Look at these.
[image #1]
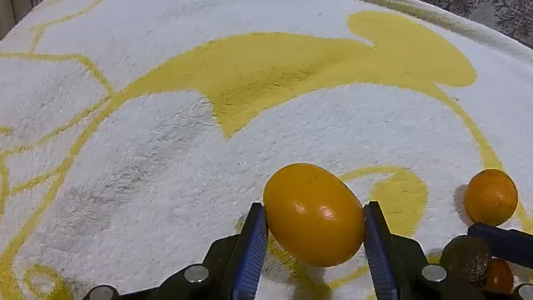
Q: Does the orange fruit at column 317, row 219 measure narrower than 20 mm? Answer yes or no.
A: No
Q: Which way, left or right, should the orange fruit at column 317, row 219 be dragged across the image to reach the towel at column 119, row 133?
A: left
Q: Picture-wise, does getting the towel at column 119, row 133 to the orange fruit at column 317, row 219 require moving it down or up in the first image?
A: down
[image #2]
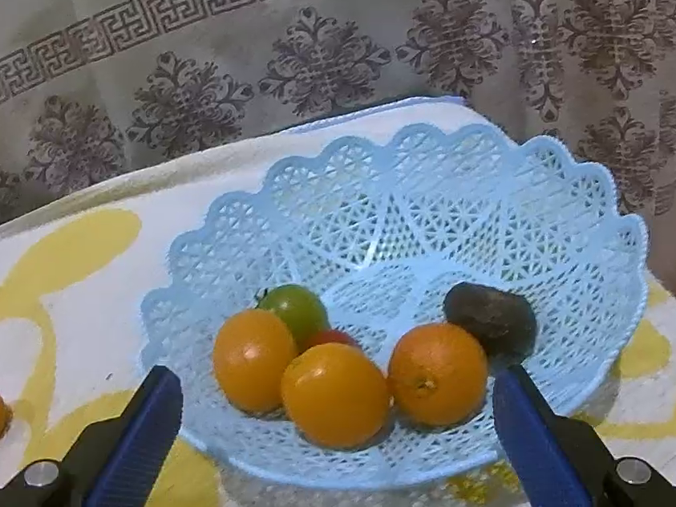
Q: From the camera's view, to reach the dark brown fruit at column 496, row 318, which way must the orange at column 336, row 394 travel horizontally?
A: right
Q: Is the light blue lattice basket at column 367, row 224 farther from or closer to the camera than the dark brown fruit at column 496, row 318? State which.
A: farther
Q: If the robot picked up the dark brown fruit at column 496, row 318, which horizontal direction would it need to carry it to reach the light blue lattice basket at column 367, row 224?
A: left
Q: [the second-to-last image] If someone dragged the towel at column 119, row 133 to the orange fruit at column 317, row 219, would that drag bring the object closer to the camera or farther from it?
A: closer
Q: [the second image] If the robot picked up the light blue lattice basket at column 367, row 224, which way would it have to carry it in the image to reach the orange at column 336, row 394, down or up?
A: down
